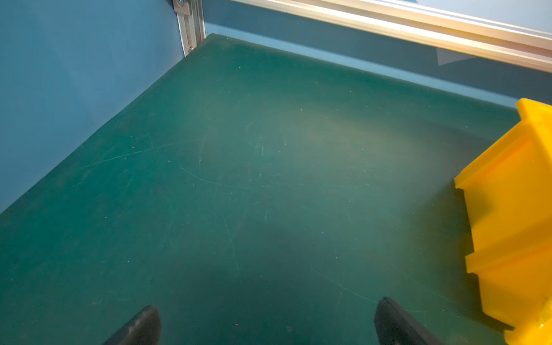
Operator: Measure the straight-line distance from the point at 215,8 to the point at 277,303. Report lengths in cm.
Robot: About 42.3 centimetres
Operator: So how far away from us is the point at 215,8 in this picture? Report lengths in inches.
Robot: About 14.6 inches
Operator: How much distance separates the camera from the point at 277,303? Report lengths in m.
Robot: About 0.145 metres
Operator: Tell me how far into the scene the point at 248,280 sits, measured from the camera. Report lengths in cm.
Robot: About 15.1 centimetres
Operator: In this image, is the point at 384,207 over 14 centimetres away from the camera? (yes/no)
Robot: Yes
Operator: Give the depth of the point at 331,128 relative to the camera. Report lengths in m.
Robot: About 0.272 metres
